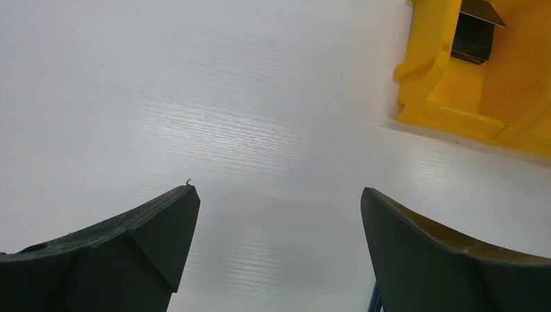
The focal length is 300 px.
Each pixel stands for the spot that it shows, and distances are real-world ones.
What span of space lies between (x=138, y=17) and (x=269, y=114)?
15.1 cm

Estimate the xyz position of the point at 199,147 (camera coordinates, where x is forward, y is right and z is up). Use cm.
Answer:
(28.5, -7.0, 0.8)

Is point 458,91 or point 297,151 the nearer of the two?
point 297,151

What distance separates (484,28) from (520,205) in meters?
0.206

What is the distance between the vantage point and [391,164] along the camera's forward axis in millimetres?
312

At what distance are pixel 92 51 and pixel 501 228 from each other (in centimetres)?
45.8

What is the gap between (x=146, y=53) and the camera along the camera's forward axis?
0.283 metres

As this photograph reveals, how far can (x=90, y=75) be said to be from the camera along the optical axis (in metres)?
0.274

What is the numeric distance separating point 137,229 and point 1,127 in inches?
10.09

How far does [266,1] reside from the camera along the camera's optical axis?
0.303 meters

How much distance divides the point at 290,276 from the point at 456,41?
0.303 metres

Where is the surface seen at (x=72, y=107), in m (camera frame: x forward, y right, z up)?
(0.270, -0.178, 0.042)

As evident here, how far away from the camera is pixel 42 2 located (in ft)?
0.894

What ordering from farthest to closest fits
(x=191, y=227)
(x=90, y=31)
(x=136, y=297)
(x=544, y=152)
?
(x=544, y=152) > (x=90, y=31) > (x=191, y=227) > (x=136, y=297)

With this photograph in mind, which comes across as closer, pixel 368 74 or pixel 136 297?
pixel 136 297

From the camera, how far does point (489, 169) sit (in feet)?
1.083

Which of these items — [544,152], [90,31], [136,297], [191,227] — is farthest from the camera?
[544,152]

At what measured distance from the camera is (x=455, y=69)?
1.077ft

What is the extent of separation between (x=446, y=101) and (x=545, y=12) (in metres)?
0.113

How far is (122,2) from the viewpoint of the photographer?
28.2 centimetres

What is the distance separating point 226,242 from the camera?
283mm

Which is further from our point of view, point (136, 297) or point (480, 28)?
point (480, 28)

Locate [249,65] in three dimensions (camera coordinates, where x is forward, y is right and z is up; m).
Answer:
(0.296, -0.025, 0.088)
